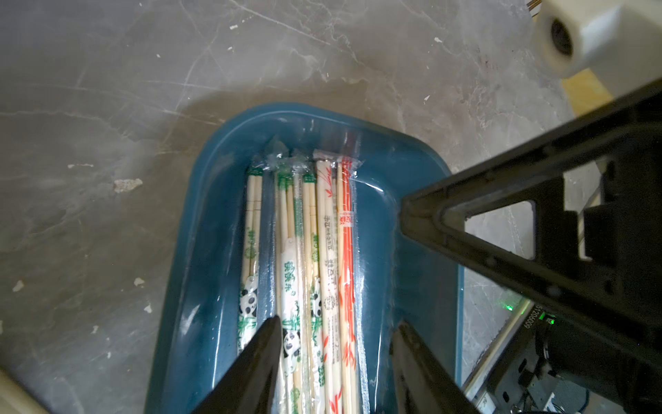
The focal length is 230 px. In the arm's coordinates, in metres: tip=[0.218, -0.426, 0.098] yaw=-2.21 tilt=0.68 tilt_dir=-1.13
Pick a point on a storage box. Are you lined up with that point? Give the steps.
Storage box: pixel (380, 150)
Going straight down, the gripper lands at: (298, 293)
Gap right in the image ≈ 0.054 m
Gap up in the image ≈ 0.092 m
Image right, in the arm's axes = (cos(yaw), sin(yaw)) = (cos(-2.21), sin(-2.21)) = (-0.597, -0.803)
Image up, in the arm's axes = (-sin(yaw), cos(yaw)) = (0.803, -0.597)
Move = gap right × image right + gap up × image up = 0.054 × (-0.597, -0.803) + 0.092 × (0.803, -0.597) = (0.042, -0.098) m
Goal = tip + move = (0.218, -0.426) + (0.042, -0.098) = (0.260, -0.524) m
Length of the move = √(0.042² + (-0.098)²) = 0.107 m
Lined up (within 0.02 m)? 0.107 ≥ 0.02, so no
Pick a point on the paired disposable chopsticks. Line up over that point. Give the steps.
Paired disposable chopsticks: pixel (330, 251)
Going straight down, the gripper lands at: (298, 293)
Gap right in the image ≈ 0.024 m
Gap up in the image ≈ 0.025 m
Image right, in the arm's axes = (cos(yaw), sin(yaw)) = (cos(-2.21), sin(-2.21)) = (-0.597, -0.803)
Image up, in the arm's axes = (-sin(yaw), cos(yaw)) = (0.803, -0.597)
Move = gap right × image right + gap up × image up = 0.024 × (-0.597, -0.803) + 0.025 × (0.803, -0.597) = (0.006, -0.034) m
Goal = tip + move = (0.218, -0.426) + (0.006, -0.034) = (0.224, -0.460) m
Length of the move = √(0.006² + (-0.034)²) = 0.035 m
Lined up to begin with (within 0.02 m)? 0.035 ≥ 0.02, so no
